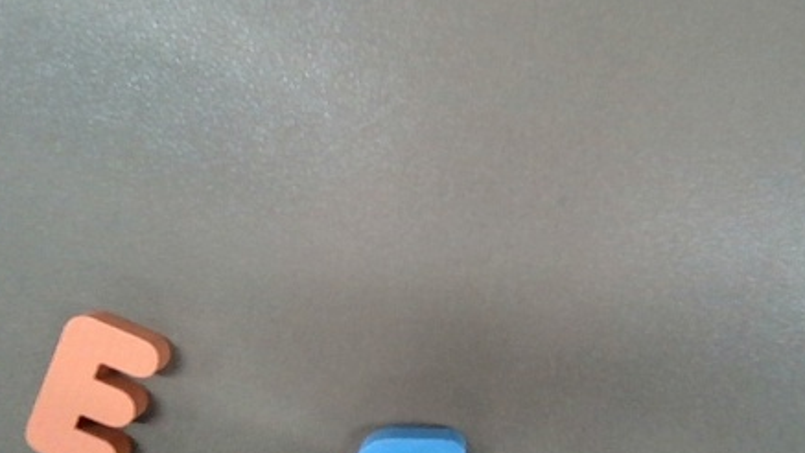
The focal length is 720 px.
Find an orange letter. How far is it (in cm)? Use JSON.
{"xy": [85, 404], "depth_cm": 14.9}
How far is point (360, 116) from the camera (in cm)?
15.0
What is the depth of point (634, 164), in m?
0.153
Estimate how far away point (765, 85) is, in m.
0.151
